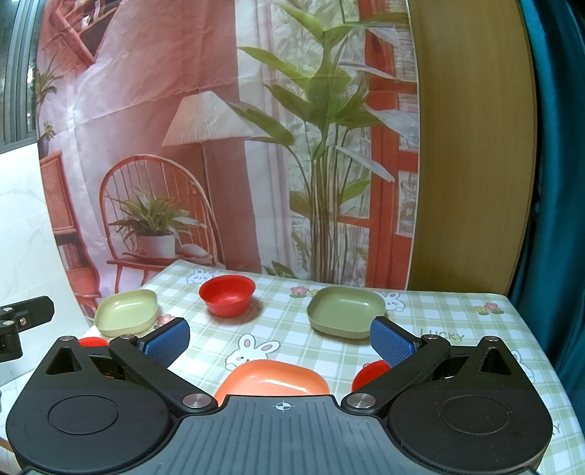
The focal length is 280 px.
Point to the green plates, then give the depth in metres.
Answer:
[127,316], 0.521 metres

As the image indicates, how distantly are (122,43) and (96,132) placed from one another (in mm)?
284

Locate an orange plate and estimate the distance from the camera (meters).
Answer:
[274,379], 0.372 meters

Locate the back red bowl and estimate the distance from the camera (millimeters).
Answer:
(227, 294), 599 millimeters

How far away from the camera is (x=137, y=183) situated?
0.707 m

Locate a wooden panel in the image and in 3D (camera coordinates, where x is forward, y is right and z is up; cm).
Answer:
(472, 142), at (52.9, 42.2, 22.7)

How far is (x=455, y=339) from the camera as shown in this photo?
0.445m

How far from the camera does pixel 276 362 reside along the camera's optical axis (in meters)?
0.393

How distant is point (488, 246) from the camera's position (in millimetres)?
575

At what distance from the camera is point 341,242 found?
677mm

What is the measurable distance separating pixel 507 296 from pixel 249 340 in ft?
2.228

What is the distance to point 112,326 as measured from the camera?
484 mm

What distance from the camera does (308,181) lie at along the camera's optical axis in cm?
63.6

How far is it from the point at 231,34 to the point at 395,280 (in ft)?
2.356

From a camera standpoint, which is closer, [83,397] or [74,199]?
[83,397]

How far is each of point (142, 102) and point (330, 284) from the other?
2.282 feet

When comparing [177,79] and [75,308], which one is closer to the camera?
[177,79]

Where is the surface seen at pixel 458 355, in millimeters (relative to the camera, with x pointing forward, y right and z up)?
(77, 57, -39)

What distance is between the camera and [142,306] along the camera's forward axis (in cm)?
55.6

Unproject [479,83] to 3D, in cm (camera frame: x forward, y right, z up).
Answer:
(47.7, 44.6, 37.2)

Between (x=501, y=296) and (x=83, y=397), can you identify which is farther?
(x=501, y=296)
